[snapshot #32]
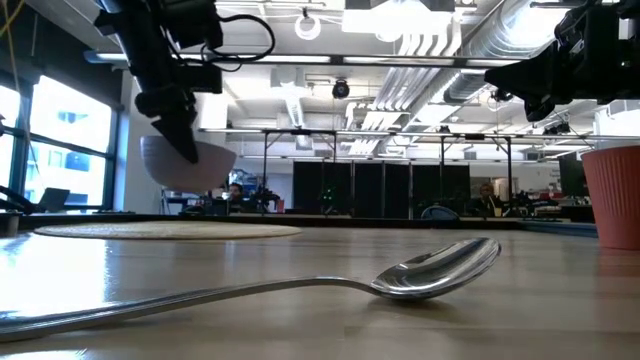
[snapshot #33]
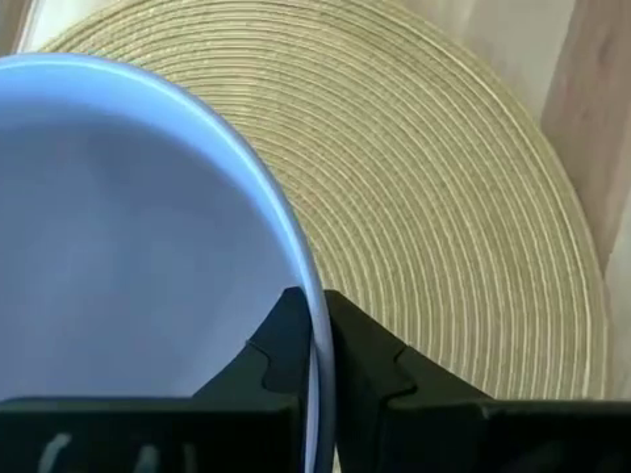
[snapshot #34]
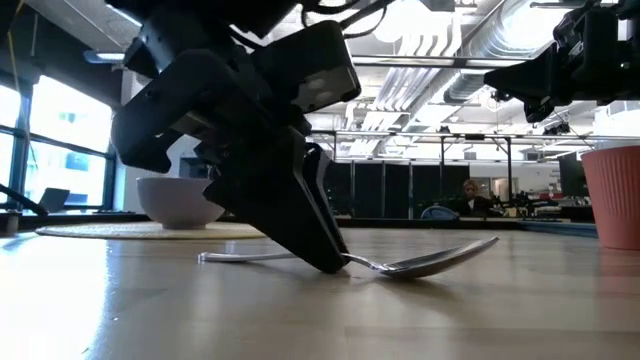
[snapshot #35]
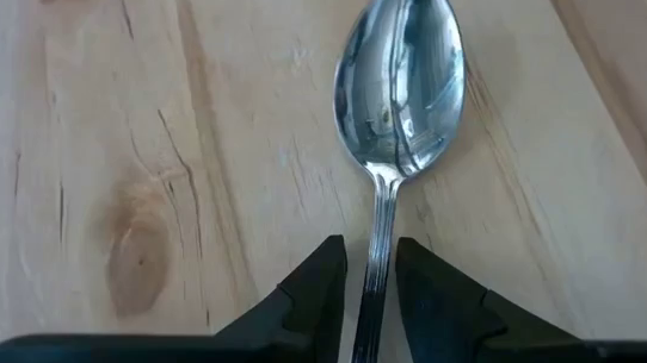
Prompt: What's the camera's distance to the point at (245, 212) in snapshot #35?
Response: 8.7 cm

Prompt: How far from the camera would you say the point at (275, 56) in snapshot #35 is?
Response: 9.9 cm

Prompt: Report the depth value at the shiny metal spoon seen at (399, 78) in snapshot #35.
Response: 9.8 cm

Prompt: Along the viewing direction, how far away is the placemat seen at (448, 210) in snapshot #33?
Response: 20.7 cm

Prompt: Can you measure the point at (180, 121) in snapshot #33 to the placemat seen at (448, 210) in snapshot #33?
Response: 14.1 cm

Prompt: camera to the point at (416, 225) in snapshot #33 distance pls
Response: 20.8 cm

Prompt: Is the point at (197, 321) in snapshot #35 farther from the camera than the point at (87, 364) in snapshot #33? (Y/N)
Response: N

